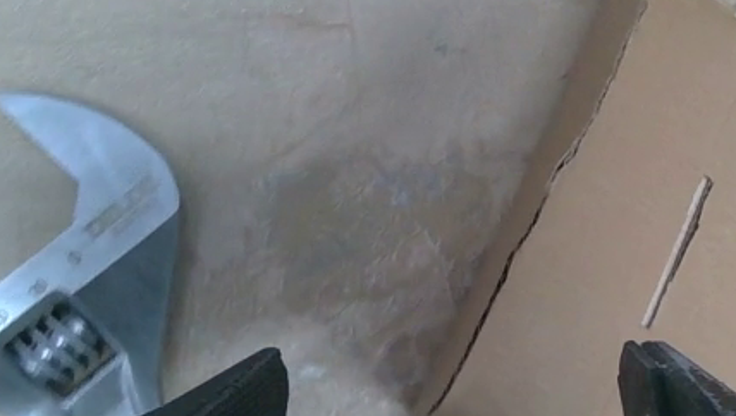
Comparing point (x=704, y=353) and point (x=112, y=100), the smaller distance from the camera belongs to point (x=112, y=100).
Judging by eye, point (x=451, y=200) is 22.4 cm from the camera.
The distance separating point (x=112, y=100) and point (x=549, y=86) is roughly 12.7 cm.
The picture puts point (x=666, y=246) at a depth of 24.6 cm.
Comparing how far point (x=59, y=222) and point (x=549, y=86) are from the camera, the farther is point (x=549, y=86).
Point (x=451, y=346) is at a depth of 22.3 cm.
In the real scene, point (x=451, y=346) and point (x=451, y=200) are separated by 4.4 cm, point to point.
